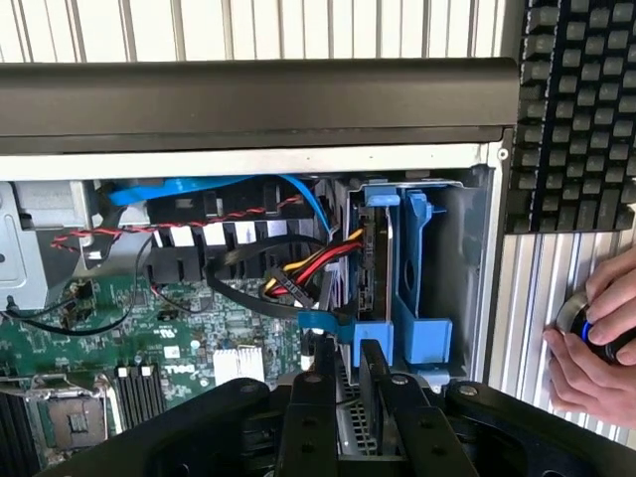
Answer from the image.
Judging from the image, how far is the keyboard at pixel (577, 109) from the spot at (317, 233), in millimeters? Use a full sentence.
distance from the keyboard at pixel (577, 109) to the spot at (317, 233) is roughly 245 millimeters
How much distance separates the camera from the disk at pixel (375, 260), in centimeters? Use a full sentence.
Seen from the camera, the disk at pixel (375, 260) lies at a depth of 20.5 centimeters.
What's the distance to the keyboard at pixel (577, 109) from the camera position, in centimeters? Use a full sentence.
Measured from the camera, the keyboard at pixel (577, 109) is 31.8 centimeters away.
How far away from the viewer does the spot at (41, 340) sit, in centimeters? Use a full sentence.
The range from the camera to the spot at (41, 340) is 35.0 centimeters.
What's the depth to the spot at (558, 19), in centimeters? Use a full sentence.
Relative to the camera, the spot at (558, 19) sits at a depth of 29.6 centimeters.
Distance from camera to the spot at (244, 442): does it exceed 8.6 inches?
No.
